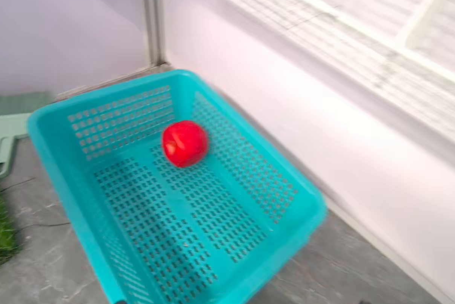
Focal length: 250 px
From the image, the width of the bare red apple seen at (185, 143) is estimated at 0.077 metres.
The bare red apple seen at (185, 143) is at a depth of 0.418 metres.
